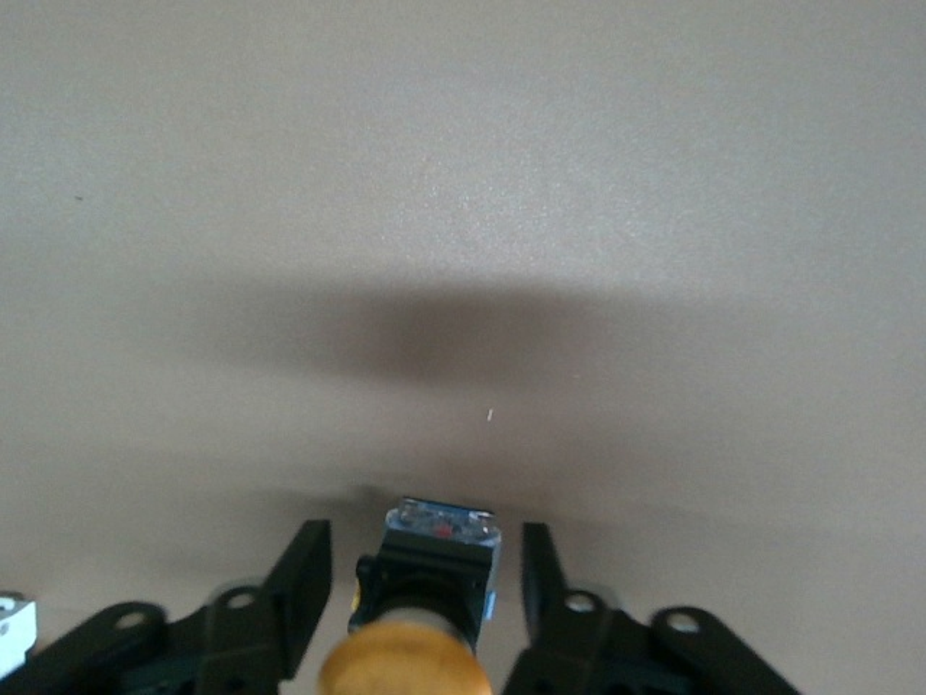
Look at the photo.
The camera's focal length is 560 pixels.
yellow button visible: YES
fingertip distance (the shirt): shirt not visible
